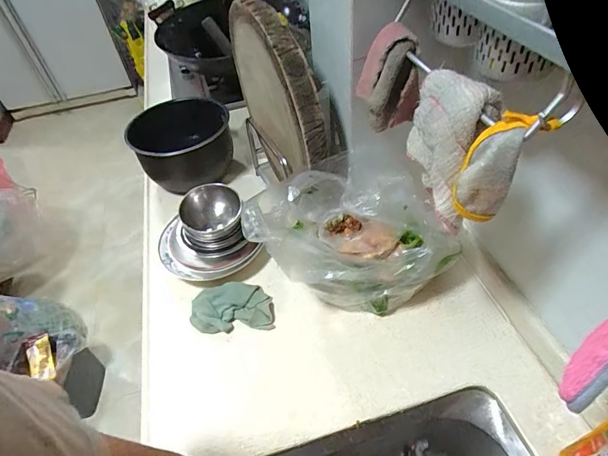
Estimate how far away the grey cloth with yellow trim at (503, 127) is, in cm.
35.5
